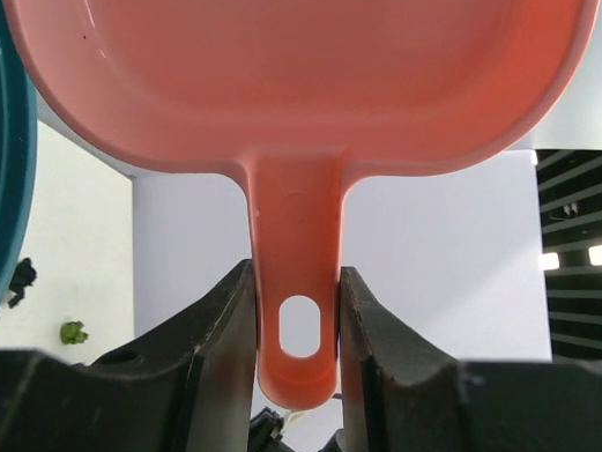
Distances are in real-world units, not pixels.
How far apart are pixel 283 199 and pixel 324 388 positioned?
6.1cm

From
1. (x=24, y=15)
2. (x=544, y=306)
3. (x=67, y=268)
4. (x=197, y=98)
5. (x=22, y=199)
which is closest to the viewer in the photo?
(x=24, y=15)

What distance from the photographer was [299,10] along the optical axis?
125mm

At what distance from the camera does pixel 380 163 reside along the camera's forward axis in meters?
0.12

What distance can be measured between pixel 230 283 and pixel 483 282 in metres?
1.00

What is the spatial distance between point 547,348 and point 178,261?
846mm

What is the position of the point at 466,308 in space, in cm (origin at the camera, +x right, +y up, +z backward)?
(37.0, -18.3, -100.6)

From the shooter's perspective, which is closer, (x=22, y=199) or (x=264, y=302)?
(x=264, y=302)

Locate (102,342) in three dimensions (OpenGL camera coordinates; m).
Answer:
(-0.353, -0.208, -0.817)

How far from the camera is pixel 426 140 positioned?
0.12 m

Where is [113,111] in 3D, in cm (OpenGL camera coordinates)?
(-5.2, 3.2, -12.6)

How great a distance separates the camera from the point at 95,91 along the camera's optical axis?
125mm

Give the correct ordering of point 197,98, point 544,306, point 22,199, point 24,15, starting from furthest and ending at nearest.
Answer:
point 544,306 → point 22,199 → point 197,98 → point 24,15

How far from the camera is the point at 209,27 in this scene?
127 millimetres

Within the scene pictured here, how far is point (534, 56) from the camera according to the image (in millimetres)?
114

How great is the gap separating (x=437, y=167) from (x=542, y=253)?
1.04m

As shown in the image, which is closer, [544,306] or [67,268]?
[67,268]

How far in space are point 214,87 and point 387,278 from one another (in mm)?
925

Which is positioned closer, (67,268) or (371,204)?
(67,268)

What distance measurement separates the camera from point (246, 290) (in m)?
0.12

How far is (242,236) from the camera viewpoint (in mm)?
1034

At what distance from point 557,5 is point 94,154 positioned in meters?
0.86

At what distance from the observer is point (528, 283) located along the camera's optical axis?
1011 millimetres
